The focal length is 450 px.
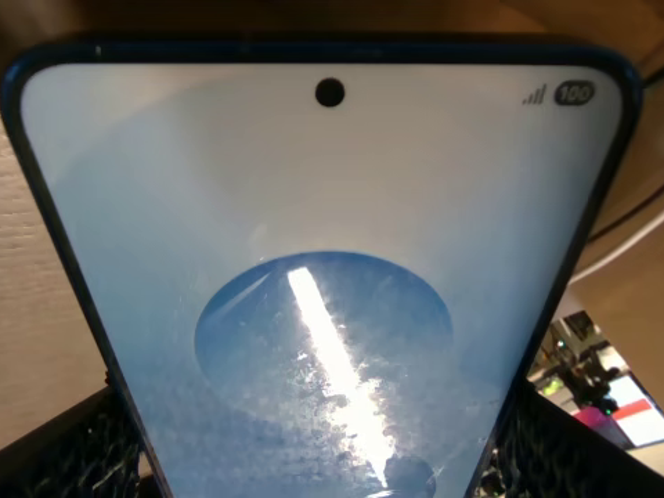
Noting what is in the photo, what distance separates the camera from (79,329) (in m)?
0.145

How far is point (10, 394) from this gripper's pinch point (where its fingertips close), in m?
0.131

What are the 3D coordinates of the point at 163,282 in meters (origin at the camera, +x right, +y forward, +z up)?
(-0.026, 0.068, -0.005)

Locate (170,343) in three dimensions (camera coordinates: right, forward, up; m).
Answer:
(-0.027, 0.074, -0.016)

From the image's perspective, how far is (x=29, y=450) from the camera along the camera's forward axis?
0.063 metres

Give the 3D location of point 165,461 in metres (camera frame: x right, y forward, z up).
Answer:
(-0.034, 0.090, -0.043)

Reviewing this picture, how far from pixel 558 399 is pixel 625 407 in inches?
11.36

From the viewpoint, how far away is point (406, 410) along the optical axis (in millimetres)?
86

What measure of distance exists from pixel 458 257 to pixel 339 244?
0.060 feet

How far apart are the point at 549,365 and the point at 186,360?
8.200ft

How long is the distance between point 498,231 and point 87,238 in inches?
2.33

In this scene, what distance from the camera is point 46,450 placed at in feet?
0.211

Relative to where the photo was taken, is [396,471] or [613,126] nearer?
[613,126]

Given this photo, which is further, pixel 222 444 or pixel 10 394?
pixel 10 394

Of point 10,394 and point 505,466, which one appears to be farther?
point 10,394

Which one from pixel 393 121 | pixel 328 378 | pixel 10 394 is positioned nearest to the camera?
pixel 393 121

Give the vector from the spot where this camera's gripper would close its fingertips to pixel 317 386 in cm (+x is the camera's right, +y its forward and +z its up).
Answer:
(0.0, -1.3, 0.9)

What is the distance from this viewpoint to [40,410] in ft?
0.588

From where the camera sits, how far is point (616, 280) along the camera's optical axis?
785 mm

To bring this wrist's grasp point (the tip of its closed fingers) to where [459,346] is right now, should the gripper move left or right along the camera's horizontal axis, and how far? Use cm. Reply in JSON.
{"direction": "right", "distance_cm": 2.4}

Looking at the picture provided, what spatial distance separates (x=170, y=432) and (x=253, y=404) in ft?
0.058

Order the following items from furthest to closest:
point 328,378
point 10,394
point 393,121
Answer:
point 10,394, point 328,378, point 393,121

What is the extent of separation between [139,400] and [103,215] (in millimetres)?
38

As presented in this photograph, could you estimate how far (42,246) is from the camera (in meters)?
0.108

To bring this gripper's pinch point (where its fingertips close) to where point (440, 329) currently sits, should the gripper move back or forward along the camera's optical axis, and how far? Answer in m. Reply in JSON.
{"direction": "back", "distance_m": 0.019}

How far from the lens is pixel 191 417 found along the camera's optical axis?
8.3cm

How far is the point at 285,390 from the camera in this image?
0.082 meters
